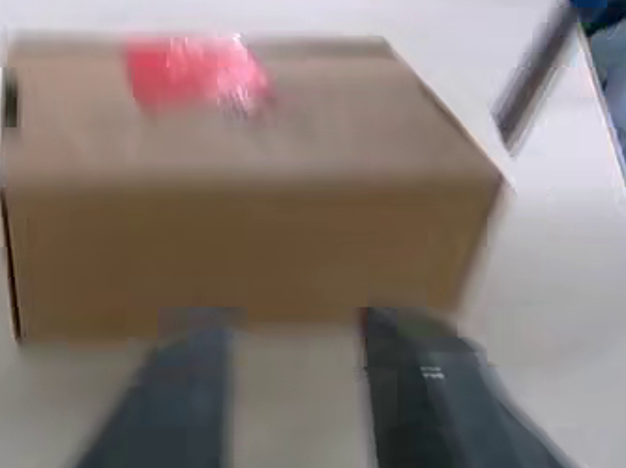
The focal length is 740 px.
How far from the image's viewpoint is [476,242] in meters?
0.229

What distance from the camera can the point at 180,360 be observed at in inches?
3.00

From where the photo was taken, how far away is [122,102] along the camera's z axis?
221 millimetres

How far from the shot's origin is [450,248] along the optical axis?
0.228 metres

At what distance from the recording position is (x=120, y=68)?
0.240 meters

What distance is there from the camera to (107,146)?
7.82 inches

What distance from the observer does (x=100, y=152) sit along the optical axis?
0.195m

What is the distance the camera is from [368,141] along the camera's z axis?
224 mm

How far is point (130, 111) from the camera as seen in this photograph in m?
0.216

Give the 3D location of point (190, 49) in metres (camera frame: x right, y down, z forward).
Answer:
(-0.043, -0.064, 0.259)
